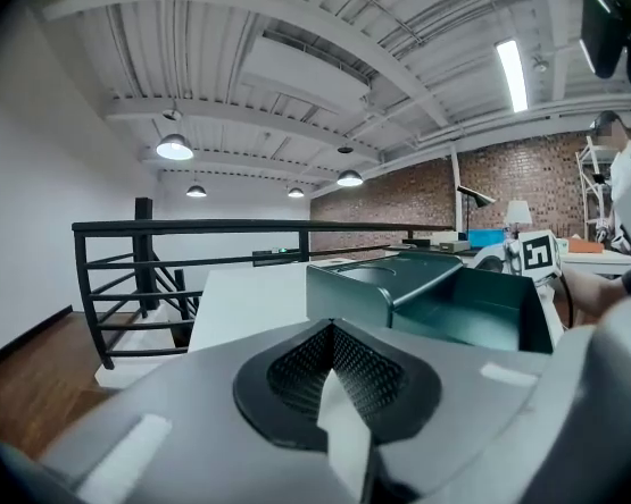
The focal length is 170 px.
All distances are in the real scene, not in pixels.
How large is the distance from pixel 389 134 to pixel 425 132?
2.650 feet

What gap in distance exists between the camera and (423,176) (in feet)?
10.894

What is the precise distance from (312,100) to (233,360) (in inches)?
106.38

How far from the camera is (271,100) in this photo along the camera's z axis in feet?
6.512

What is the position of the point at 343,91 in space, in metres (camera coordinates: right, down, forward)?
(0.355, -2.081, 1.671)

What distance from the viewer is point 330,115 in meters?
2.430

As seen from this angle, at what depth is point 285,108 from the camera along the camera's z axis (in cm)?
221.0

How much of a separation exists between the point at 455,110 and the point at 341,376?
401.6 centimetres

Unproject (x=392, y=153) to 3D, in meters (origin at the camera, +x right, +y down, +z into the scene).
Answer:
(1.932, -2.454, 3.659)

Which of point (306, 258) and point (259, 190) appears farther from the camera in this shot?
point (259, 190)

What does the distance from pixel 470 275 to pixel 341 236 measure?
469.5 cm

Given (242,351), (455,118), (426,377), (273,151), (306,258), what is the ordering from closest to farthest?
(426,377) → (242,351) → (306,258) → (455,118) → (273,151)

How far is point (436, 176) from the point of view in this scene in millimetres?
3114

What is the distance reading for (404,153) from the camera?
3.455m

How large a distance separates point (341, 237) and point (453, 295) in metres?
4.672

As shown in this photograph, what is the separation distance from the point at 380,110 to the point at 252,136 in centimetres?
238.8

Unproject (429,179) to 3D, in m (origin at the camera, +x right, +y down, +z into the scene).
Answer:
(2.577, -1.616, 3.236)

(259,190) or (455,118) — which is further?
(259,190)

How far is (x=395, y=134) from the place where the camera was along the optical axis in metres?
2.958

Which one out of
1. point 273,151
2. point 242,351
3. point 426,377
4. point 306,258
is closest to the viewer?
point 426,377

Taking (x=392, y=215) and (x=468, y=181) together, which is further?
(x=392, y=215)

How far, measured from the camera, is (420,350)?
6.7 cm

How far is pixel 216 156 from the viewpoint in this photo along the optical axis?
10.193 feet
